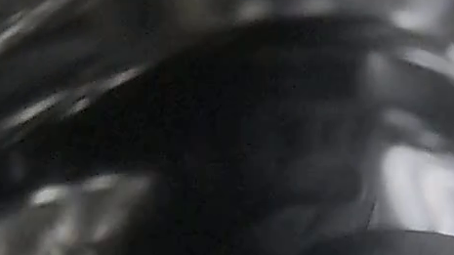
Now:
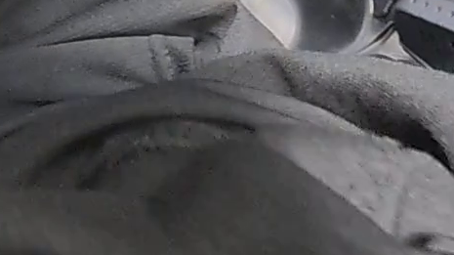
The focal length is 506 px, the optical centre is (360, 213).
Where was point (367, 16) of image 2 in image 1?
out of view
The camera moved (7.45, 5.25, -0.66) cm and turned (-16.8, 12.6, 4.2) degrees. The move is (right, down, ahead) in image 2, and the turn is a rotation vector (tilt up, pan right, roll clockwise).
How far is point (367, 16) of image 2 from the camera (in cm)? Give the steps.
Same point in image 1: out of view, so can't triangulate
Estimated depth ≈ 31.0 cm
